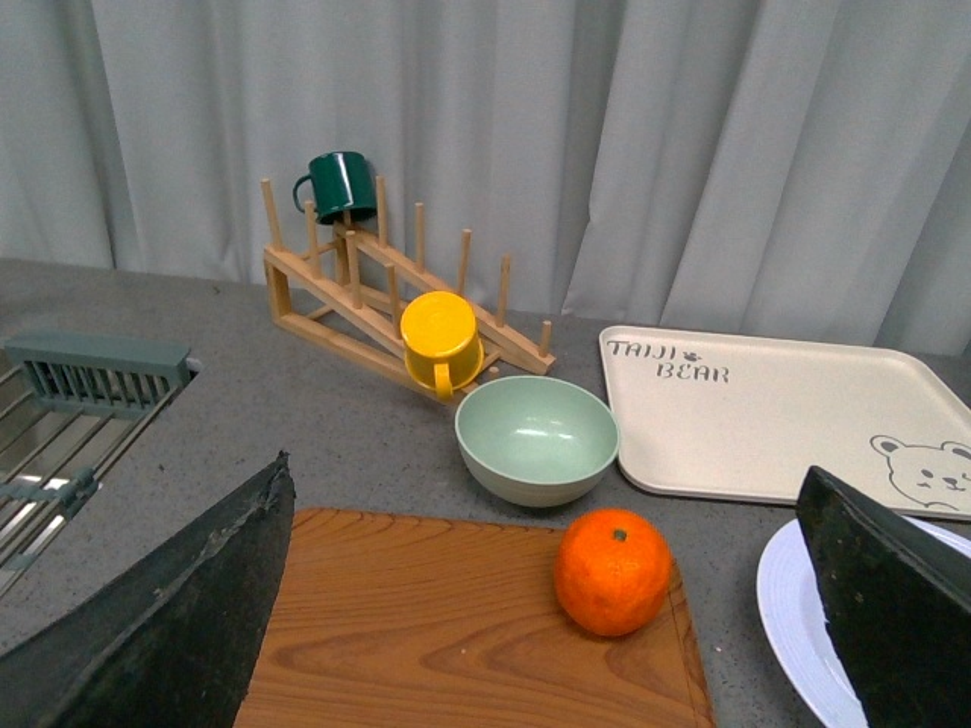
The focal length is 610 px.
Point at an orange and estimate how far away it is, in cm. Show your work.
Pixel: (612, 572)
Opposite edges: (599, 635), (625, 510)
Span in pixels = sqrt((625 - 599)**2 + (635 - 510)**2) = 128 px
Physical span ~ 7.8 cm
Distance from the camera = focal length * physical span / span in pixels = 610 * 7.8 / 128 = 37.2 cm
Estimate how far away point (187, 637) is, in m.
0.070
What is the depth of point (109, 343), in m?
0.659
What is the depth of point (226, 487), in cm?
49.6
